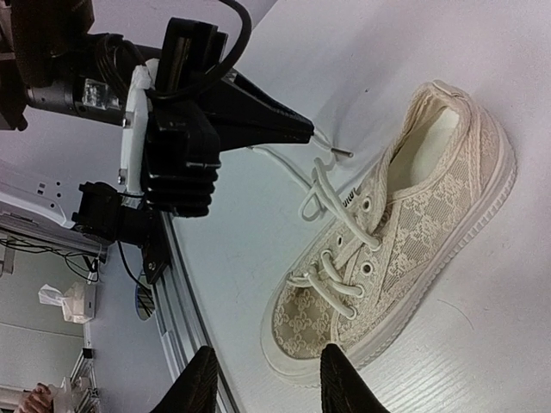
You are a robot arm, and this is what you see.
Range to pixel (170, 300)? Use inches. From the viewpoint of this photo, pixel (170, 300) is 16 in away.
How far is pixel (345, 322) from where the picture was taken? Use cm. Pixel (345, 322) sits 18 cm from the camera.
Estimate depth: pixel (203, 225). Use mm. From the viewpoint of this photo, pixel (203, 225) is 415 mm away.
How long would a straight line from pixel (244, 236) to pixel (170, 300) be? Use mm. The real-world distance between pixel (244, 236) and pixel (170, 300) is approximately 168 mm.
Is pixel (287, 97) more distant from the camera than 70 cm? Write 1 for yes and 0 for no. 0
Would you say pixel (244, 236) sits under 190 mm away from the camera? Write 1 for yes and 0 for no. 0
